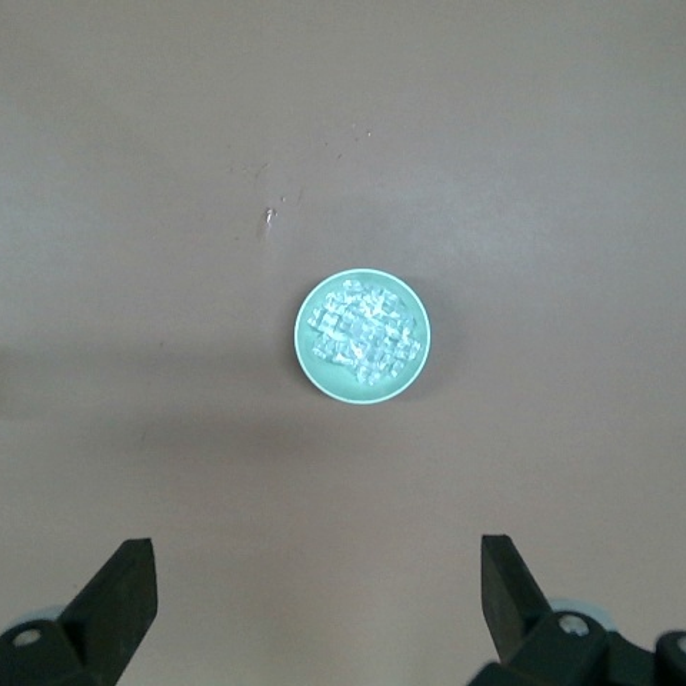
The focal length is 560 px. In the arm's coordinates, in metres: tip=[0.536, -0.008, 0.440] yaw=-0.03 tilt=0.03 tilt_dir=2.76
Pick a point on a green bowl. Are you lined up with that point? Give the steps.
Green bowl: at (333, 379)
Spot straight below the gripper: (353, 360)
Offset right in the picture ≈ -0.020 m
Offset up in the picture ≈ -0.020 m
Picture right, in the arm's axes = (cos(yaw), sin(yaw)) = (cos(-0.03), sin(-0.03)) = (1.000, -0.030)
Picture up, in the arm's axes = (-sin(yaw), cos(yaw)) = (0.030, 1.000)
Move = offset right * picture right + offset up * picture up = -0.020 * (1.000, -0.030) + (-0.020) * (0.030, 1.000) = (-0.021, -0.019) m
Goal = tip + move = (0.536, -0.008) + (-0.021, -0.019) = (0.515, -0.027) m
Length of the move = sqrt((-0.021)^2 + (-0.019)^2) = 0.028 m
Lined up (within 0.02 m)? 0.028 >= 0.02, so no
